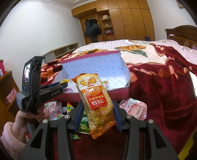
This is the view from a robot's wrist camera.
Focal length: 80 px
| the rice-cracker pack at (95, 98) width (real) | 4.2 cm. |
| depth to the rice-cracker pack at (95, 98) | 10.6 cm. |
